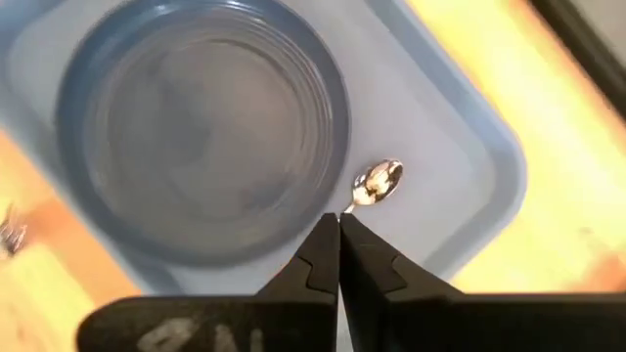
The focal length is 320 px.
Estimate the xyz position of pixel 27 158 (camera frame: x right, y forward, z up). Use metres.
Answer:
(-0.264, 0.291, 0.017)

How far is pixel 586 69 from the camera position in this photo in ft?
1.040

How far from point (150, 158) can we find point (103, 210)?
62 mm

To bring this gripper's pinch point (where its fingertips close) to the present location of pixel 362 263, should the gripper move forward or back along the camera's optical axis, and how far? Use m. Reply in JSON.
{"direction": "back", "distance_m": 0.032}

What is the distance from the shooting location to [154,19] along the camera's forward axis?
284 millimetres

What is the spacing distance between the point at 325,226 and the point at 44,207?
0.317 metres

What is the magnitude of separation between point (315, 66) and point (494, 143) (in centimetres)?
19.2

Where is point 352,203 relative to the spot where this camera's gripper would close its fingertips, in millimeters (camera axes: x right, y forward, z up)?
(28, 194, -7)

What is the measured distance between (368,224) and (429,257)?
0.068 meters

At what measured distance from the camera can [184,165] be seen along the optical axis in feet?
0.961

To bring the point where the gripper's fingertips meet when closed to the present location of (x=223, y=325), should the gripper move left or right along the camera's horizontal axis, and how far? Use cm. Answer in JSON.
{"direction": "left", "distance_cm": 2.0}

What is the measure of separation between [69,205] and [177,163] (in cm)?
9.9

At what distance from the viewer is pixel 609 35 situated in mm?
310

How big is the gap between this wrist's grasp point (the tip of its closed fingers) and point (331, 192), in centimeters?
17.5

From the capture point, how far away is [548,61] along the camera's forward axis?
1.039 ft

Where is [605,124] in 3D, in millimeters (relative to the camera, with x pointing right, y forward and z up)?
(298, 318, 53)

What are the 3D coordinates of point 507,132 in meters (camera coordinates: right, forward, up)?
(0.194, 0.312, 0.044)

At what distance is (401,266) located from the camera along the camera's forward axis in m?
0.070

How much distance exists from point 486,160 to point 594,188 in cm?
11.6

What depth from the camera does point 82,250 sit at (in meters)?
0.291

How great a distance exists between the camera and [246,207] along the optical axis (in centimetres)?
29.1

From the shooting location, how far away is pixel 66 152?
267 mm
